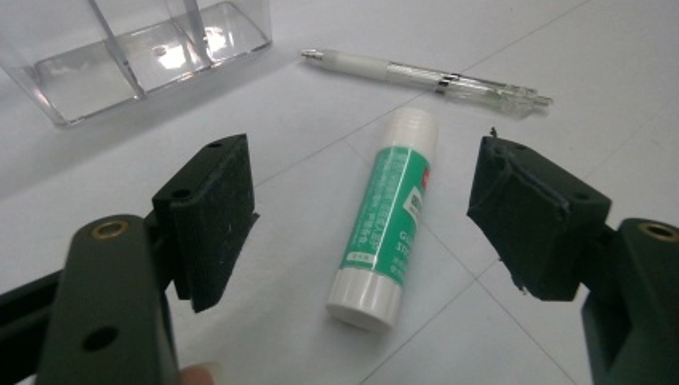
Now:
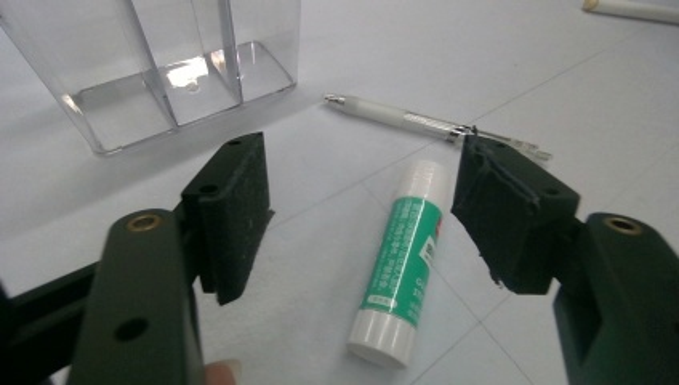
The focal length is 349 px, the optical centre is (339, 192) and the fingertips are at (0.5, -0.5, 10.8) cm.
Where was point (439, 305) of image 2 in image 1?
[429, 262]
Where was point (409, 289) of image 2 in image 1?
[392, 244]
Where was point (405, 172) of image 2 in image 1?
[389, 123]
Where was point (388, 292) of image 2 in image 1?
[368, 248]
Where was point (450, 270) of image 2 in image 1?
[441, 225]
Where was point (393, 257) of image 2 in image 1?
[374, 211]
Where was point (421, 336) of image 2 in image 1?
[409, 294]
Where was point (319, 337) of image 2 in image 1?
[298, 303]
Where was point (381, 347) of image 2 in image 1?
[362, 307]
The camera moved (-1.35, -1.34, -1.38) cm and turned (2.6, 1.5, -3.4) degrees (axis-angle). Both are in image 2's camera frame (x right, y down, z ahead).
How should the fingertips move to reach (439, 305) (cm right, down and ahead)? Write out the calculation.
In image 1: (429, 262)
Lens distortion: small
Without the rotation = (429, 262) rotated by (-2.6, -1.5, 3.4) degrees = (415, 283)
Disparity in x = 415 - 439 = -24 px
Pixels from centre = 415 - 339 = 76 px
Depth = (focal length · move right - pixels from centre · move ahead) / disparity = (349 · (-1.35) - 76 · (-1.38)) / (-24) = (-471.15 - (-104.88)) / (-24) = -366.27 / (-24) = 15.3 cm
Right of the camera = (x - centre x) · depth / focal length = (439 - 339) · 15.3 / 349 = 4.4 cm
Down from the camera = (y - centre y) · depth / focal length = (305 - 192) · 15.3 / 349 = 5.0 cm
Offset = (right, down, depth) - fingertips = (4.4, 5.0, 15.3) - (0.5, -0.5, 10.8) = (3.9, 5.5, 4.5) cm
Would closing now pinch that exact spot? no
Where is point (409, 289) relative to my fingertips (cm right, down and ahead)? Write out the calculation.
In image 1: (392, 244)
Lens distortion: small
Without the rotation = (392, 244) rotated by (-2.6, -1.5, 3.4) degrees = (379, 263)
Disparity in x = 379 - 409 = -30 px
Pixels from centre = 379 - 339 = 40 px
Depth = (focal length · move right - pixels from centre · move ahead) / disparity = (349 · (-1.35) - 40 · (-1.38)) / (-30) = (-471.15 - (-55.2)) / (-30) = -415.95 / (-30) = 13.9 cm
Right of the camera = (x - centre x) · depth / focal length = (409 - 339) · 13.9 / 349 = 2.8 cm
Down from the camera = (y - centre y) · depth / focal length = (289 - 192) · 13.9 / 349 = 3.9 cm
Offset = (right, down, depth) - fingertips = (2.8, 3.9, 13.9) - (0.5, -0.5, 10.8) = (2.3, 4.4, 3.1) cm
Would closing now pinch that exact spot? no
